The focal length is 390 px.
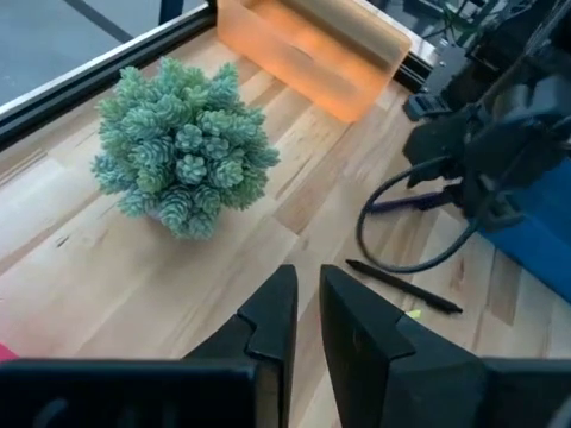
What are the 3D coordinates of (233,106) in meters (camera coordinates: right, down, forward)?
(-0.042, -0.087, 0.313)

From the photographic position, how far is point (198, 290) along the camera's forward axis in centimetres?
35.2

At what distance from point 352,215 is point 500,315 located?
21.2 cm

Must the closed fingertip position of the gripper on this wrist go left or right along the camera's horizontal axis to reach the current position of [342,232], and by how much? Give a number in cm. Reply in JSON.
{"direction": "right", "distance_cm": 5.7}

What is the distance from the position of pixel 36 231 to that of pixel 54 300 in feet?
0.218

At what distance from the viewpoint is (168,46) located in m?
0.499

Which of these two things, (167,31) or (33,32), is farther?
(33,32)

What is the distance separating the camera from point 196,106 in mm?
289

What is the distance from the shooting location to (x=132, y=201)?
27.5 centimetres

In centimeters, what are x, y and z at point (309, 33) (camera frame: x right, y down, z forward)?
(4.0, -29.7, 63.6)

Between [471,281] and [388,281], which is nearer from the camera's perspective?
[388,281]

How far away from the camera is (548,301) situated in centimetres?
49.8

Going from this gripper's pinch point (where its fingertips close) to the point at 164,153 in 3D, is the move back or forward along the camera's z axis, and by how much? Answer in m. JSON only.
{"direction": "forward", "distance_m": 0.162}

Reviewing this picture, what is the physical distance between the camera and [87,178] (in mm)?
372

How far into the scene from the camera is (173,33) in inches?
19.84

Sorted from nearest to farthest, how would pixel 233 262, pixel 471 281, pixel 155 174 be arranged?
1. pixel 155 174
2. pixel 233 262
3. pixel 471 281

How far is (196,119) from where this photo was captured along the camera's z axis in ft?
0.951

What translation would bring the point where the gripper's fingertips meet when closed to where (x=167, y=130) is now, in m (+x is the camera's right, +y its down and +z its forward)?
(-0.094, -0.081, 0.168)

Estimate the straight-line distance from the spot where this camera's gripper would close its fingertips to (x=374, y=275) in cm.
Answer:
32.9

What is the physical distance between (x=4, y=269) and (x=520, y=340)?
1.747 ft

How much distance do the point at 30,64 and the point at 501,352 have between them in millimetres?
1750

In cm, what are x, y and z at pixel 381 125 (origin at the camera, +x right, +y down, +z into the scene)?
(14.2, -13.1, 57.4)

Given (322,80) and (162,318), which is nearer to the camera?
(162,318)

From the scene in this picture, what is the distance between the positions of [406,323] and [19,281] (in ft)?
1.104

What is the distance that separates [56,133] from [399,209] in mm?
400

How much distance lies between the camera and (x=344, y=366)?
0.080m

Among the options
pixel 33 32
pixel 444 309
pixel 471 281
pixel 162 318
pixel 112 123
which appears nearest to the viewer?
pixel 112 123
